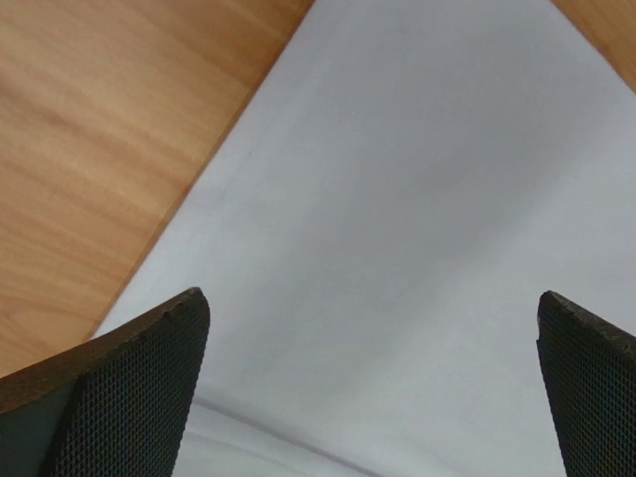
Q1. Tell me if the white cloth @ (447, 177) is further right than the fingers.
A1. yes

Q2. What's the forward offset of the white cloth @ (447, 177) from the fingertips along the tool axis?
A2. 9.6 cm

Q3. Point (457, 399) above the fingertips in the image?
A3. no

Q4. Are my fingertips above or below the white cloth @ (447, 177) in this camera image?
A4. below

